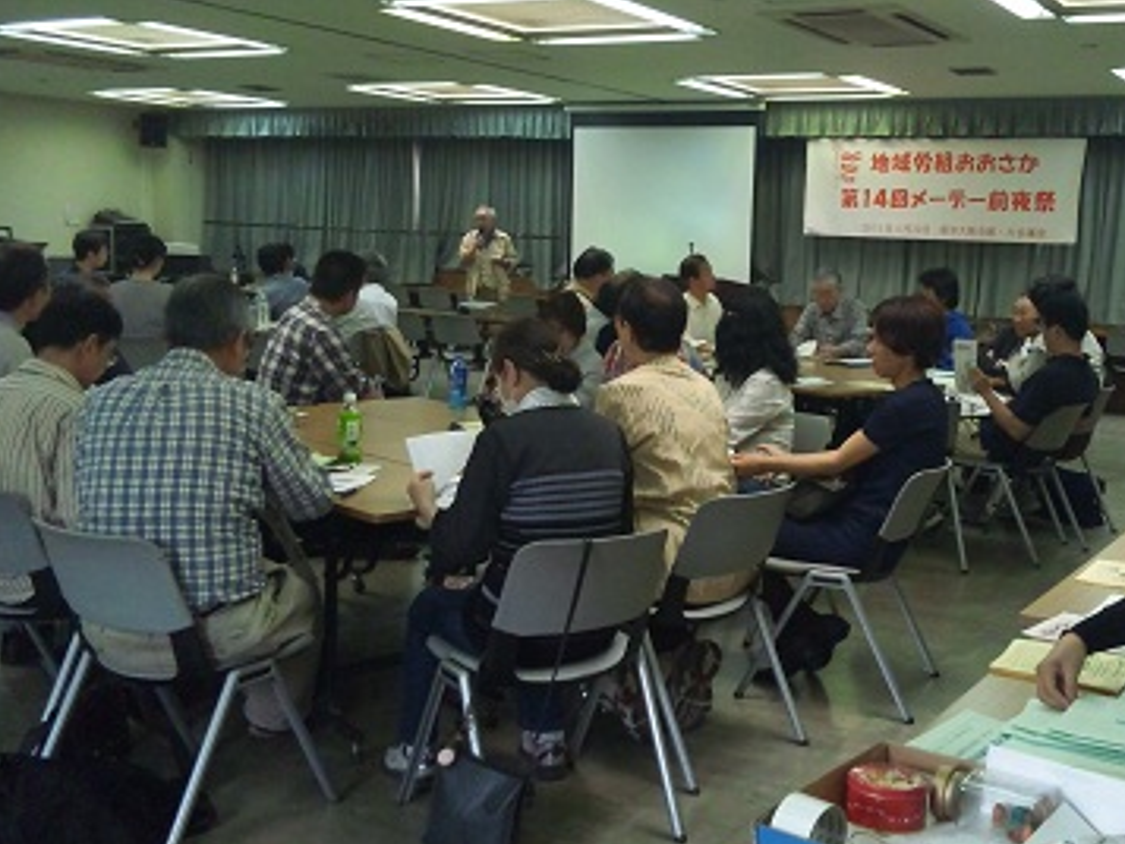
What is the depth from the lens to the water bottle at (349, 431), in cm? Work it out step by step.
Edge pixels: (350, 390), (348, 464)
Physical span across the line of sight ≈ 22.5 cm
Apparent span = √((350 − 348)² + (464 − 390)²) = 74 px
Focal length ≈ 1350 px
Depth = focal length × physical span / apparent span = 1350 × 22.5 / 74 = 410.5 cm
